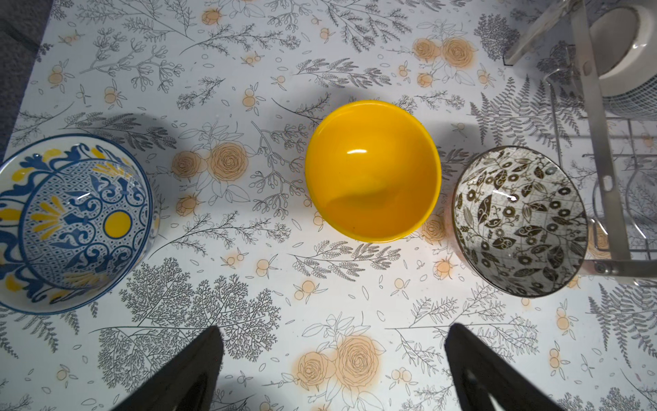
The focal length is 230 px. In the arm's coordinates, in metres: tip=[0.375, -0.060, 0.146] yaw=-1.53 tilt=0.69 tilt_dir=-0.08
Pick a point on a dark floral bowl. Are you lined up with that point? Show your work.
Dark floral bowl: at (518, 216)
Spot straight below the gripper: (318, 290)
Offset right in the image ≈ 0.201 m
Offset up in the image ≈ 0.066 m
Image right, in the arm's axes = (cos(yaw), sin(yaw)) = (cos(-1.53), sin(-1.53)) = (0.041, -0.999)
Image up, in the arm's axes = (-sin(yaw), cos(yaw)) = (0.999, 0.041)
Move = offset right · image right + offset up · image up = 0.201 · (0.041, -0.999) + 0.066 · (0.999, 0.041) = (0.074, -0.198) m
New position = tip + move = (0.375, -0.060) + (0.074, -0.198) = (0.449, -0.258) m
Length of the move = √(0.074² + (-0.198)²) = 0.211 m
Lined up (within 0.02 m)? 0.211 ≥ 0.02, so no
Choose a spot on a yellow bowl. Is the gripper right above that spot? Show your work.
Yellow bowl: at (373, 160)
Spot straight below the gripper: (318, 290)
Offset right in the image ≈ 0.053 m
Offset up in the image ≈ 0.117 m
Image right, in the arm's axes = (cos(yaw), sin(yaw)) = (cos(-1.53), sin(-1.53)) = (0.041, -0.999)
Image up, in the arm's axes = (-sin(yaw), cos(yaw)) = (0.999, 0.041)
Move = offset right · image right + offset up · image up = 0.053 · (0.041, -0.999) + 0.117 · (0.999, 0.041) = (0.119, -0.048) m
New position = tip + move = (0.375, -0.060) + (0.119, -0.048) = (0.494, -0.108) m
Length of the move = √(0.119² + (-0.048)²) = 0.128 m
Lined up (within 0.02 m)? 0.128 ≥ 0.02, so no
